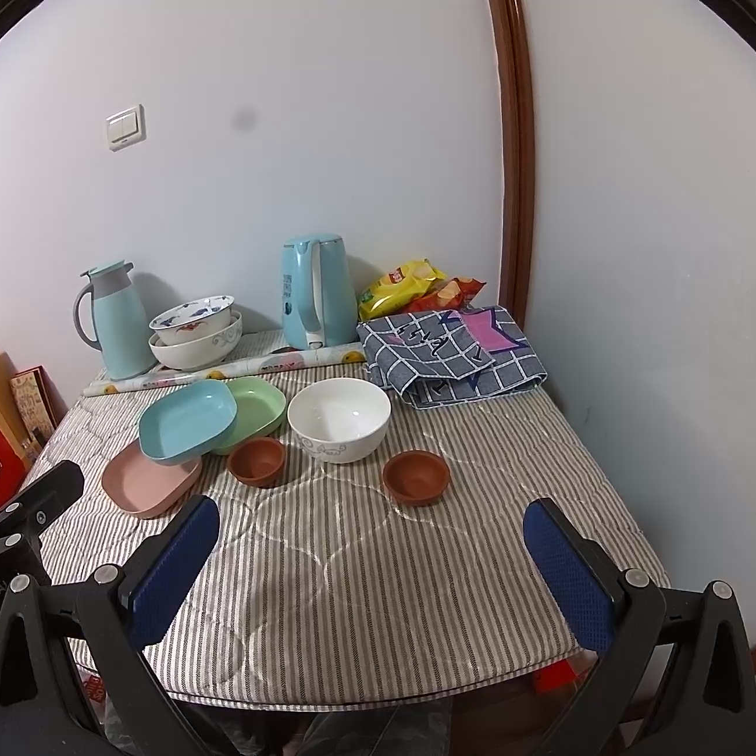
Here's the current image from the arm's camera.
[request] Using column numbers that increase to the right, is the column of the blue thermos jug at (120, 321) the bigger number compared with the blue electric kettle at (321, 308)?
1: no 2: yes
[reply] 1
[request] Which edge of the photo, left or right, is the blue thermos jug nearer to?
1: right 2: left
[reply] 2
